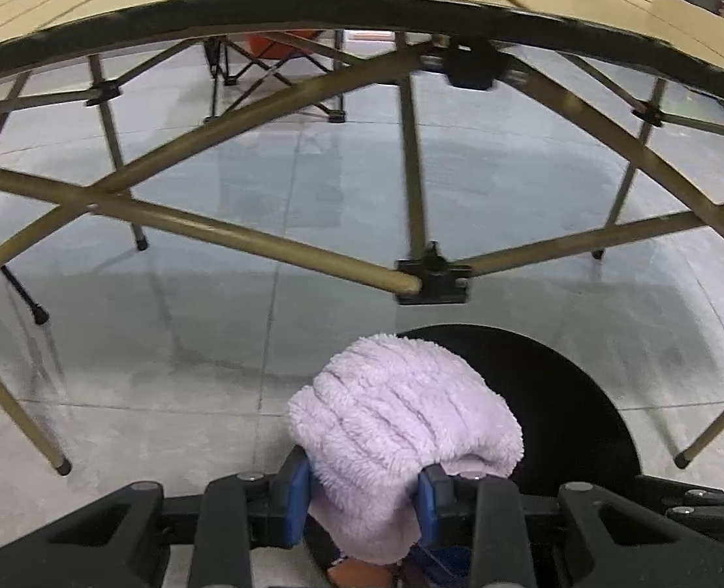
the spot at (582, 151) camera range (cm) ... 115.3
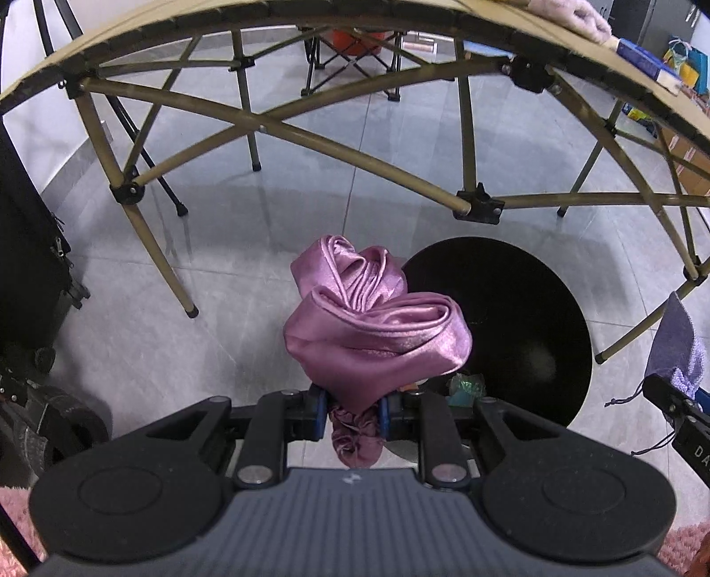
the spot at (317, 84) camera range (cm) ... 99.3
